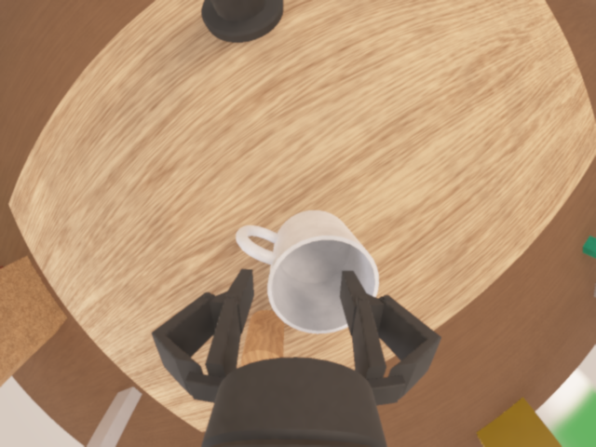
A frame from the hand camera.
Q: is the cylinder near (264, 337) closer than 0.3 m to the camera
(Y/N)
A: Y
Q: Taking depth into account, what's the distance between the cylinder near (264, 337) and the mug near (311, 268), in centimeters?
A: 9.2 cm
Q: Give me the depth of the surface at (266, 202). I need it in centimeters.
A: 26.2 cm
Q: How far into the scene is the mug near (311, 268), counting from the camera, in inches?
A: 10.9 in
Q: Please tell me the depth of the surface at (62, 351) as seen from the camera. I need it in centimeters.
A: 106.5 cm
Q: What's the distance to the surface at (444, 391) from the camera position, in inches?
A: 47.6 in
